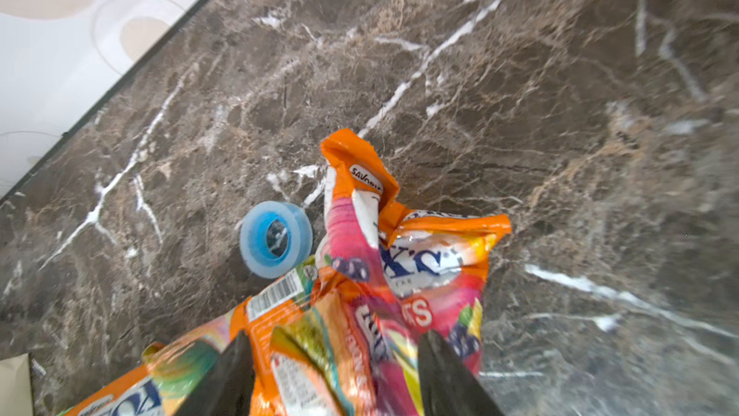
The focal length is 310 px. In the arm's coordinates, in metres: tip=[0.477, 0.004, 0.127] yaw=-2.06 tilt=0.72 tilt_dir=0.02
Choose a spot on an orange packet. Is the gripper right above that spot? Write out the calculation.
Orange packet: pixel (379, 297)
Where the gripper would land: (372, 312)
Offset right in the picture ≈ 0.003 m
Offset up in the picture ≈ 0.006 m
Picture right, in the arm's axes = (cos(yaw), sin(yaw)) = (cos(-2.06), sin(-2.06)) = (-0.470, -0.883)
Picture up, in the arm's axes = (-sin(yaw), cos(yaw)) = (0.883, -0.470)
Move = offset right · picture right + offset up · picture up = 0.003 · (-0.470, -0.883) + 0.006 · (0.883, -0.470) = (0.004, -0.005) m
New position = tip + move = (0.477, 0.004) + (0.004, -0.005) = (0.481, -0.001) m
Length of the move = √(0.004² + (-0.005)²) = 0.006 m
Lined up (within 0.02 m)? 0.006 < 0.02, so yes
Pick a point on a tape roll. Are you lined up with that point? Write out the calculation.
Tape roll: pixel (275, 239)
Where the gripper would land: (372, 312)
Offset right in the picture ≈ -0.088 m
Offset up in the picture ≈ 0.025 m
Picture right, in the arm's axes = (cos(yaw), sin(yaw)) = (cos(-2.06), sin(-2.06)) = (-0.470, -0.883)
Picture up, in the arm's axes = (-sin(yaw), cos(yaw)) = (0.883, -0.470)
Move = offset right · picture right + offset up · picture up = -0.088 · (-0.470, -0.883) + 0.025 · (0.883, -0.470) = (0.063, 0.066) m
New position = tip + move = (0.477, 0.004) + (0.063, 0.066) = (0.540, 0.070) m
Length of the move = √(0.063² + 0.066²) = 0.091 m
Lined up (within 0.02 m)? 0.091 ≥ 0.02, so no
